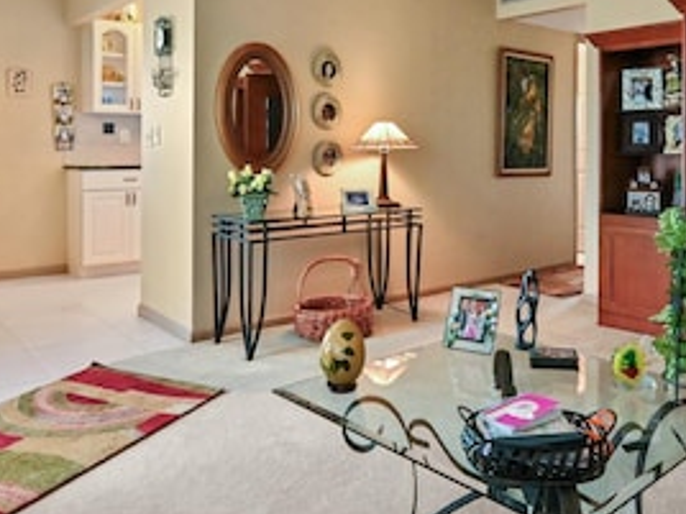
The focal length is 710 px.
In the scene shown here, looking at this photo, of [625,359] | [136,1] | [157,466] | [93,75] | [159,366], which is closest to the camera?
[625,359]

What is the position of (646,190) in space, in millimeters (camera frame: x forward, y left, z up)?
(4405, -1920, 436)

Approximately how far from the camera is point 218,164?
4.21m

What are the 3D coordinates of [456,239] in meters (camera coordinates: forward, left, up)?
(5.56, -0.90, 0.17)

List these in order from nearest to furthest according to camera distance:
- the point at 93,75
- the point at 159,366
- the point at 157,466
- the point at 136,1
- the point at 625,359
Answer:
the point at 625,359
the point at 157,466
the point at 159,366
the point at 136,1
the point at 93,75

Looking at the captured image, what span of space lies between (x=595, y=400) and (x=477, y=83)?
154 inches

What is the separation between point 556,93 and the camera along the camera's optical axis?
628 centimetres

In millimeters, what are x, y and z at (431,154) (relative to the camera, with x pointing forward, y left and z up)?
(5295, -673, 794)

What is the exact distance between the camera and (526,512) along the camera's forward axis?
5.06ft

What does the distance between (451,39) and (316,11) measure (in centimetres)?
130

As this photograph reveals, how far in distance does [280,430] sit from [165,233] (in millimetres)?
1914

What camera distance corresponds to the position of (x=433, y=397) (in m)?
2.14

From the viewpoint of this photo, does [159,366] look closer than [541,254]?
Yes

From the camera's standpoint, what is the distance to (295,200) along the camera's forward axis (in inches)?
179

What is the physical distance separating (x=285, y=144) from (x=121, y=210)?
246 centimetres

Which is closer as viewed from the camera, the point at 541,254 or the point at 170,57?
the point at 170,57

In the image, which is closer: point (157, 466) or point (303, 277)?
point (157, 466)

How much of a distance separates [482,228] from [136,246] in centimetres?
305

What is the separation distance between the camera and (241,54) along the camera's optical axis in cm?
417

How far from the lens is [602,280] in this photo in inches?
176

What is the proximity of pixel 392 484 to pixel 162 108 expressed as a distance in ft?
9.42

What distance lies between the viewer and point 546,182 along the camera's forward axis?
6.29 meters

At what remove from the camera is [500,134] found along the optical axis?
5.74m
